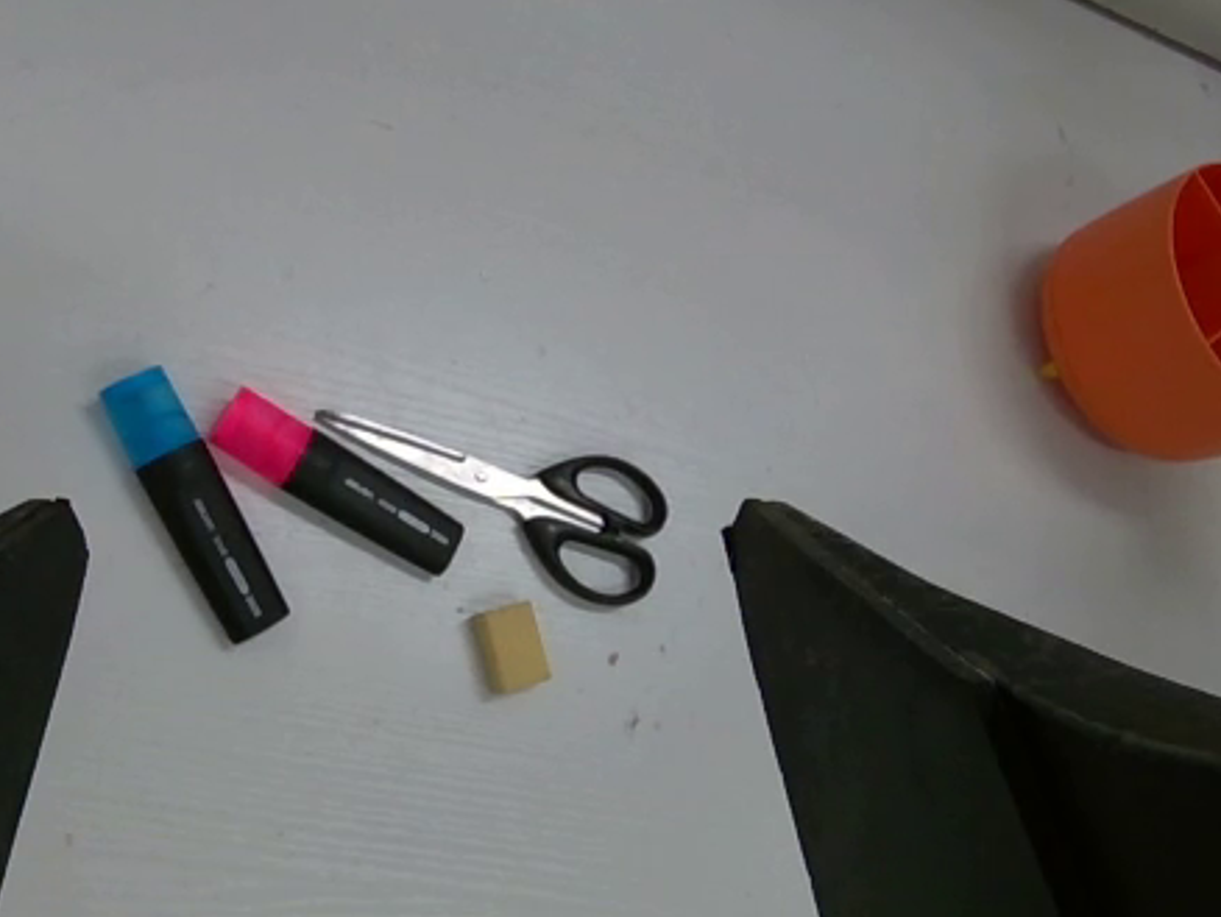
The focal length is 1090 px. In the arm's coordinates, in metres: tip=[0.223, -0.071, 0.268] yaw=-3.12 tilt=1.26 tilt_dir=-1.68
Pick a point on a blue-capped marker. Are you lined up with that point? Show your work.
Blue-capped marker: at (182, 483)
Spot straight below the gripper: (157, 693)
Offset right in the picture ≈ 0.002 m
Offset up in the picture ≈ 0.071 m
Picture right, in the arm's axes = (cos(yaw), sin(yaw)) = (cos(-3.12), sin(-3.12)) = (-1.000, -0.022)
Picture up, in the arm's axes = (-sin(yaw), cos(yaw)) = (0.022, -1.000)
Move = offset right * picture right + offset up * picture up = 0.002 * (-1.000, -0.022) + 0.071 * (0.022, -1.000) = (0.000, -0.071) m
Goal = tip + move = (0.223, -0.071) + (0.000, -0.071) = (0.223, -0.142) m
Distance to move = sqrt(0.000^2 + (-0.071)^2) = 0.071 m
Lined up (within 0.02 m)? 0.071 >= 0.02, so no
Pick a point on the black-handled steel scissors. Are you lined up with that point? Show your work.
Black-handled steel scissors: at (561, 519)
Spot straight below the gripper: (157, 693)
Offset right in the picture ≈ 0.159 m
Offset up in the picture ≈ 0.075 m
Picture right, in the arm's axes = (cos(yaw), sin(yaw)) = (cos(-3.12), sin(-3.12)) = (-1.000, -0.022)
Picture up, in the arm's axes = (-sin(yaw), cos(yaw)) = (0.022, -1.000)
Move = offset right * picture right + offset up * picture up = 0.159 * (-1.000, -0.022) + 0.075 * (0.022, -1.000) = (-0.157, -0.078) m
Goal = tip + move = (0.223, -0.071) + (-0.157, -0.078) = (0.066, -0.149) m
Distance to move = sqrt((-0.157)^2 + (-0.078)^2) = 0.175 m
Lined up (within 0.02 m)? 0.175 >= 0.02, so no
